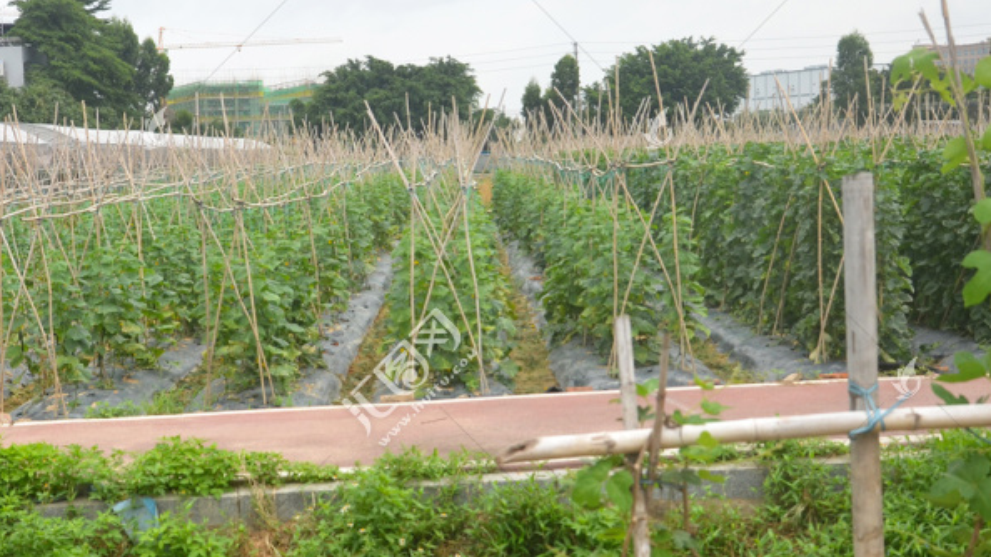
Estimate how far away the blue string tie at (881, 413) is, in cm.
233.2
